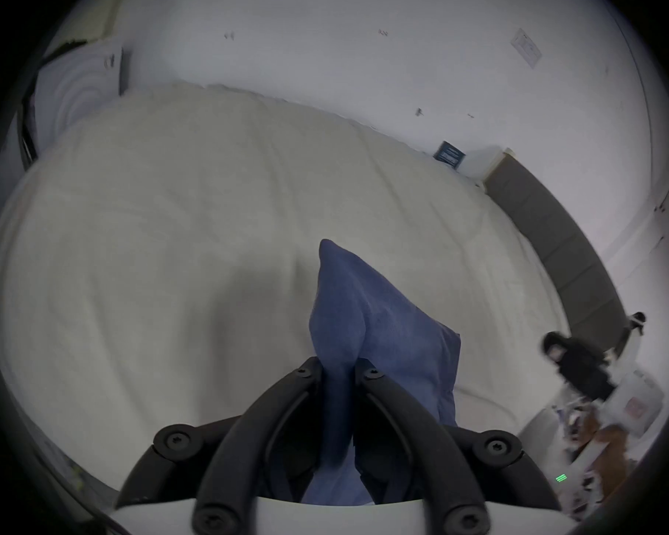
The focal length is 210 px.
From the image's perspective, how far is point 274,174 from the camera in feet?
1.079

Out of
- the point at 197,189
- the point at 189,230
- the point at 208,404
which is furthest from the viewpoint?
the point at 197,189

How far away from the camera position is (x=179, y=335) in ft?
0.515

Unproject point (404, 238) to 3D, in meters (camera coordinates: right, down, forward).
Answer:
(0.125, -0.053, 0.361)

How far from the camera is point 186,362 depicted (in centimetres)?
14.8

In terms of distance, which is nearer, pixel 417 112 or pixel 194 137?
pixel 194 137

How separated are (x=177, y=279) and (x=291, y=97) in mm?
995

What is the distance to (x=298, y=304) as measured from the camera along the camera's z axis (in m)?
0.221

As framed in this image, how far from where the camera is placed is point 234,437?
45 mm

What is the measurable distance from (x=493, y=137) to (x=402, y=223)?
1162 mm

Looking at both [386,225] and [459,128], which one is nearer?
[386,225]

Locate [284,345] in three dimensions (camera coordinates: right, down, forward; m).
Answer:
(-0.049, 0.075, 0.192)

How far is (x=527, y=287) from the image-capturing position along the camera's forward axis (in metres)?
0.492

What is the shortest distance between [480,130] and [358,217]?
1.162 meters

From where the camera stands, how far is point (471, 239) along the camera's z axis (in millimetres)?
481

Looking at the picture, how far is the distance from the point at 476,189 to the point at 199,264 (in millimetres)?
1228

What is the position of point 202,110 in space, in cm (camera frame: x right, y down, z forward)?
(-37.5, -43.6, 40.1)

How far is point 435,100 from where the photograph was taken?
2.448ft

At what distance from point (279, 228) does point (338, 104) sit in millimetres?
906

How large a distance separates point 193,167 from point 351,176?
30.9cm

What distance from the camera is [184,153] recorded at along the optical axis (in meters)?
0.284

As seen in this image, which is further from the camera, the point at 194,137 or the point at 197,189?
the point at 194,137

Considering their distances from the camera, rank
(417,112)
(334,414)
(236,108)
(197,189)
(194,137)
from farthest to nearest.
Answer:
(417,112) > (236,108) > (194,137) > (197,189) > (334,414)
